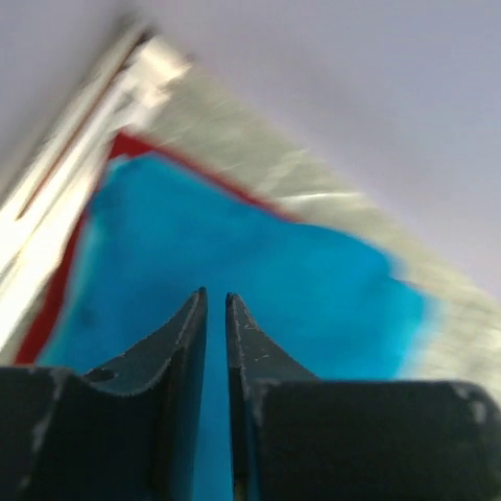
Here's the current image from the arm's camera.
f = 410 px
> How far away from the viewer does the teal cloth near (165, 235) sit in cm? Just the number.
24.6
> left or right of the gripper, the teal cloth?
left
